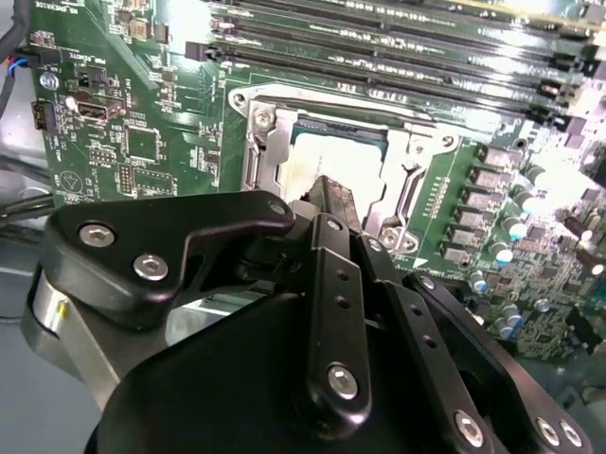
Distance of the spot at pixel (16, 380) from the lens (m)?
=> Roughly 0.165 m.
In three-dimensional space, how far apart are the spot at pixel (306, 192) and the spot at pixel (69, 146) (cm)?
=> Roughly 12.3 cm.
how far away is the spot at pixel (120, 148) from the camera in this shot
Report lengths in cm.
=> Roughly 18.4 cm.
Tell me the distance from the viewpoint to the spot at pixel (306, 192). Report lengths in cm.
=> Roughly 16.4 cm.
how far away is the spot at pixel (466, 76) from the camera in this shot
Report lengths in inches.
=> Roughly 6.0 in.
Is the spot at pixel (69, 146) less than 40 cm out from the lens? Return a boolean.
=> True
